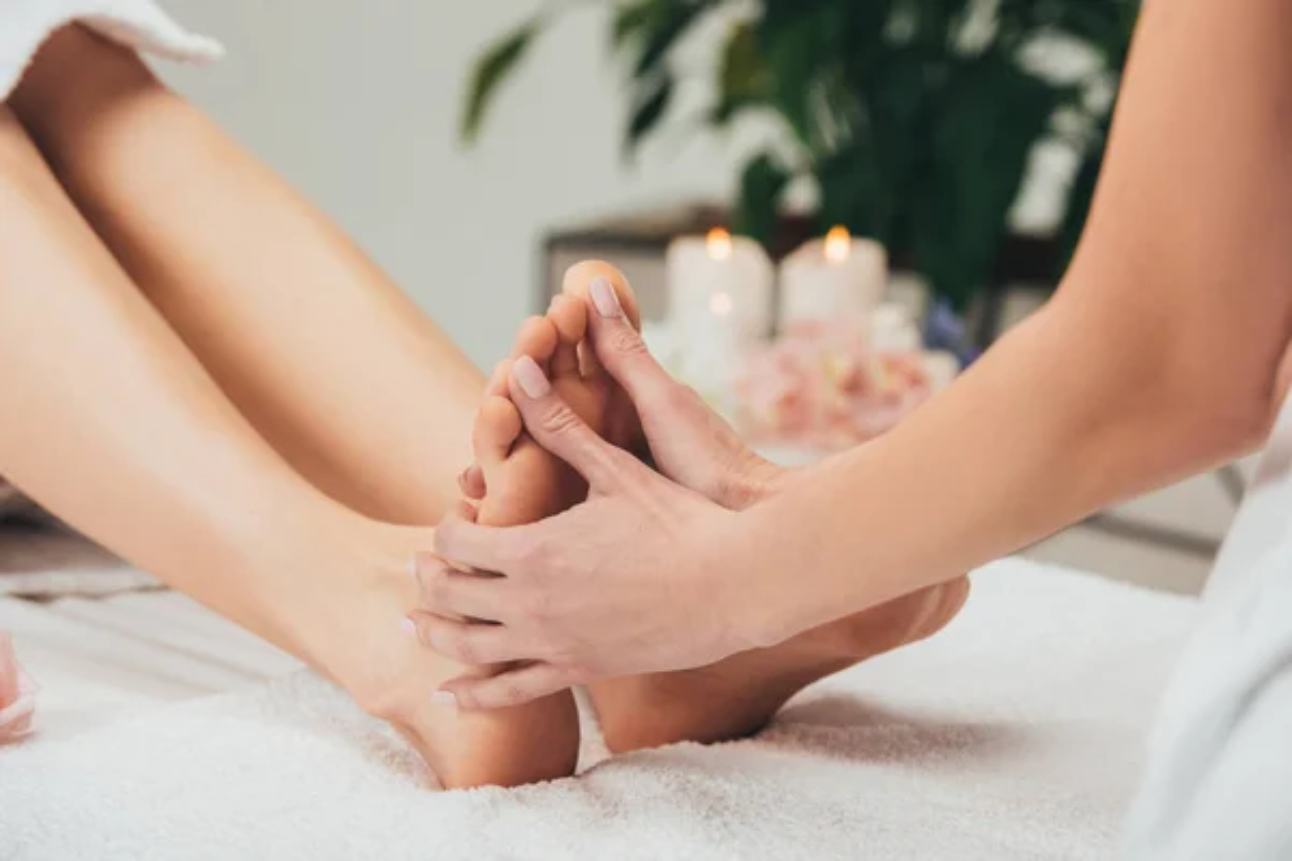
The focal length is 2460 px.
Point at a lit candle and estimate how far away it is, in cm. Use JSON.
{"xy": [718, 306], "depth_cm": 165.1}
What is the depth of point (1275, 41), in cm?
83.3
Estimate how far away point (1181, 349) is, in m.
0.856
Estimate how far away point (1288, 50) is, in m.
0.834
